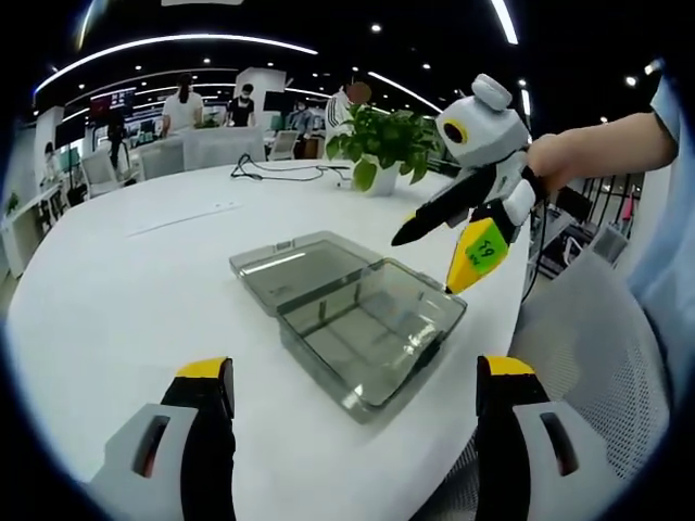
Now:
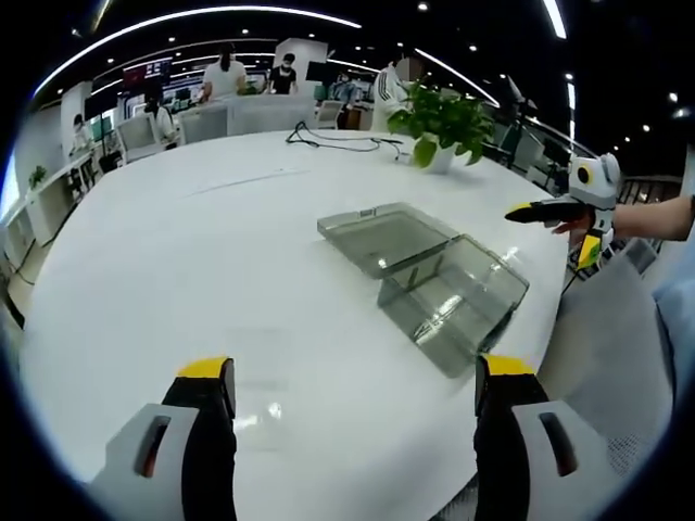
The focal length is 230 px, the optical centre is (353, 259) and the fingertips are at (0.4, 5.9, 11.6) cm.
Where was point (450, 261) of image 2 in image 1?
[372, 288]
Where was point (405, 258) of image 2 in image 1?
[307, 292]
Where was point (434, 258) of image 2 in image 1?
[351, 288]
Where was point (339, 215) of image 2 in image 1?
[252, 251]
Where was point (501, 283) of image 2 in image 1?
[433, 307]
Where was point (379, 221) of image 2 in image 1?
[298, 253]
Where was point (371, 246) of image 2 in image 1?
[282, 281]
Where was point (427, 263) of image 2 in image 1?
[341, 294]
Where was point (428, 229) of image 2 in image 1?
[352, 256]
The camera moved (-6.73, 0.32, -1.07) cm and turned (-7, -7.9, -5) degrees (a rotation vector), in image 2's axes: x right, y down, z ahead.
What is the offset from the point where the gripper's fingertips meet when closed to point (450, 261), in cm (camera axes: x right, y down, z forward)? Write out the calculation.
Same point in image 1: (372, 288)
Lens distortion: too large to triangulate
Depth ≈ 29.0 cm
Right of the camera ≈ 13.0 cm
Down from the camera ≈ 0.3 cm
Offset = (right, down, depth) − fingertips = (13.0, 0.3, 29.0) − (0.4, 5.9, 11.6) = (12.6, -5.6, 17.4) cm
Between the fingers? no
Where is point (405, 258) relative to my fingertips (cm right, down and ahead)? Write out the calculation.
Same point in image 1: (307, 292)
Lens distortion: small
Corrected for the turn = (307, 292) rotated by (7, 7.9, 5) degrees = (338, 261)
Parallax in x = 338 − 405 = -67 px
Pixels from centre = 338 − 353 = -15 px
Depth = (focal length × move right − pixels from centre × move ahead) / parallax = (230 × (-6.73) − (-15) × (-1.07)) / (-67) = (-1547.9 − 16.05) / (-67) = -1563.95 / (-67) = 23.3 cm
Right of the camera = (x − centre x) × depth / focal length = (405 − 353) × 23.3 / 230 = 5.3 cm
Down from the camera = (y − centre y) × depth / focal length = (258 − 259) × 23.3 / 230 = -0.1 cm
Offset = (right, down, depth) − fingertips = (5.3, -0.1, 23.3) − (0.4, 5.9, 11.6) = (4.9, -6.0, 11.7) cm
Between the fingers? no
